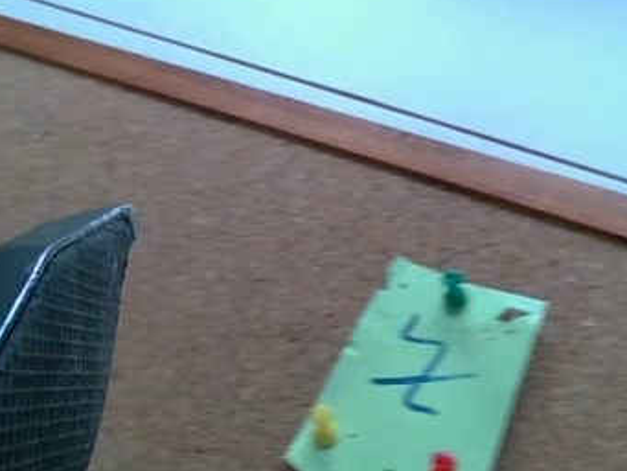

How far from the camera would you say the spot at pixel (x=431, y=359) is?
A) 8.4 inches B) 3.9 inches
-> A) 8.4 inches
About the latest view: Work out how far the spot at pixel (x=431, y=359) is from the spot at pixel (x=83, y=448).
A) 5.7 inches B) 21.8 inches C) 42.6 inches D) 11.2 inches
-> A) 5.7 inches
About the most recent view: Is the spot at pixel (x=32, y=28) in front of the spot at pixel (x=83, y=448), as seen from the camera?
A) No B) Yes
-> A) No
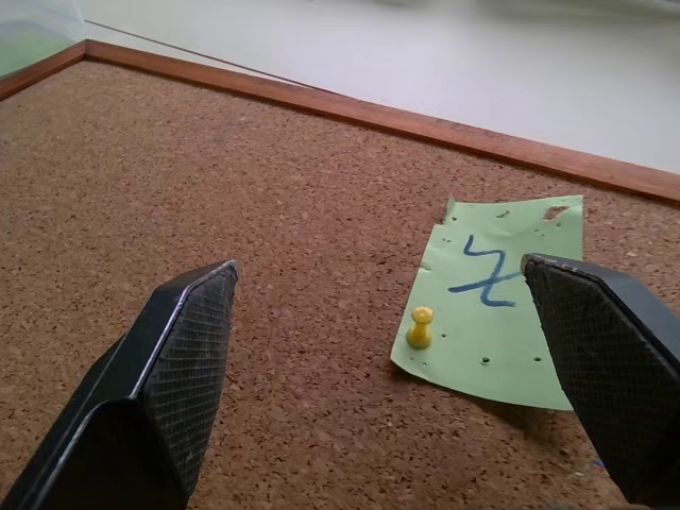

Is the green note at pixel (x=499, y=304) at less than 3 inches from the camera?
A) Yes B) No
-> B) No
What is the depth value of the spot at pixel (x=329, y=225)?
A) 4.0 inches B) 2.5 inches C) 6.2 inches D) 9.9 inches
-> C) 6.2 inches
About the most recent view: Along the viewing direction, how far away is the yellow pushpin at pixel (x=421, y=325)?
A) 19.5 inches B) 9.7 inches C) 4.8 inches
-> C) 4.8 inches
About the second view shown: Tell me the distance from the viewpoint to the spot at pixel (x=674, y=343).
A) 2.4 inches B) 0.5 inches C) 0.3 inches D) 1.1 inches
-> A) 2.4 inches
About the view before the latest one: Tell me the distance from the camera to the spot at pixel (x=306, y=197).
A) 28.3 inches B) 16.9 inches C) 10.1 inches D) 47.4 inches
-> C) 10.1 inches
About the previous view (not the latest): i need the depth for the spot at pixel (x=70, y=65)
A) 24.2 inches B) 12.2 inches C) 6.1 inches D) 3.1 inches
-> B) 12.2 inches
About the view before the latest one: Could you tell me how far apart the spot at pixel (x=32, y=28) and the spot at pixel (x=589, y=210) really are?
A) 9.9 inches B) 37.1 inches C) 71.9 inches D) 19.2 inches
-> A) 9.9 inches
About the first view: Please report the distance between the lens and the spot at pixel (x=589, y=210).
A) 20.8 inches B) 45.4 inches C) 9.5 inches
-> C) 9.5 inches
